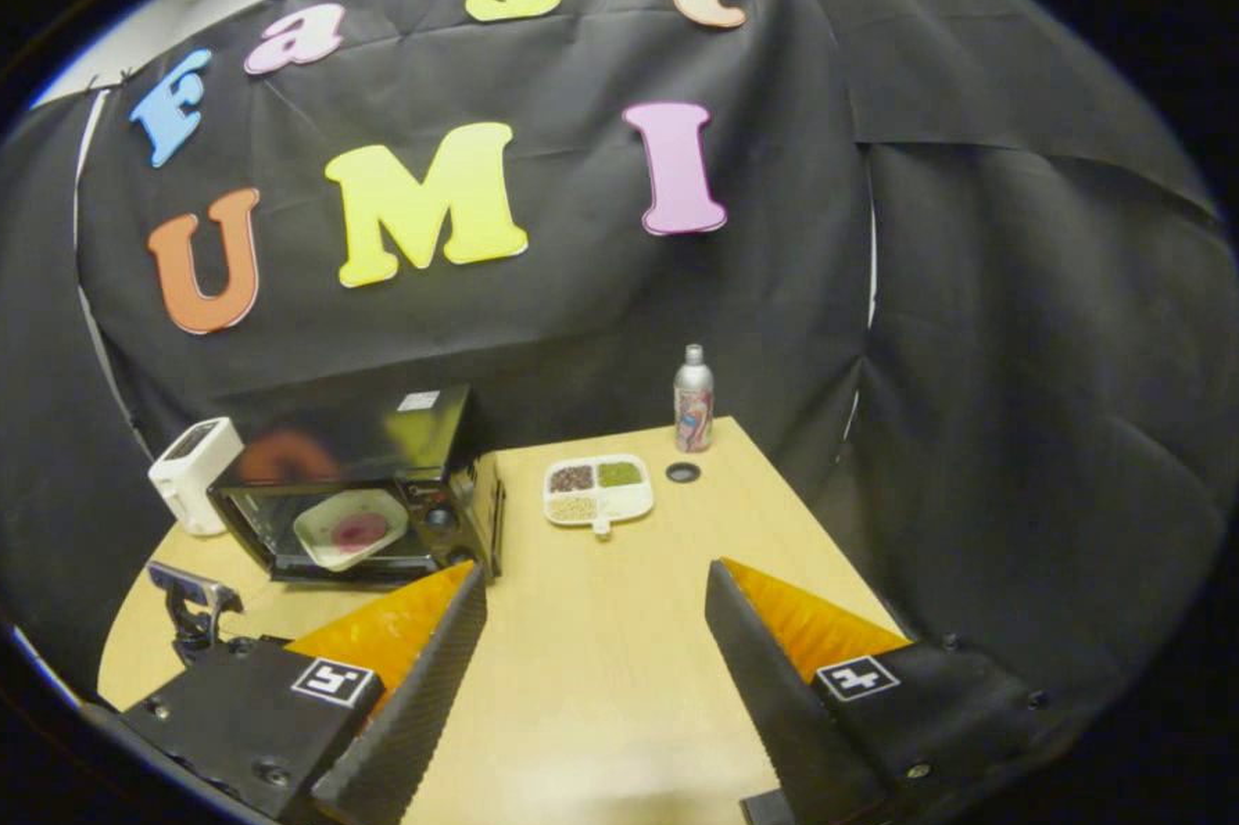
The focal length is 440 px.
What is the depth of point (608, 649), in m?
0.40
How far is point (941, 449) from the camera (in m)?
0.68
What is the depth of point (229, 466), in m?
0.46
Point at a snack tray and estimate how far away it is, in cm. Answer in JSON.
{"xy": [598, 494], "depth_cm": 64.3}
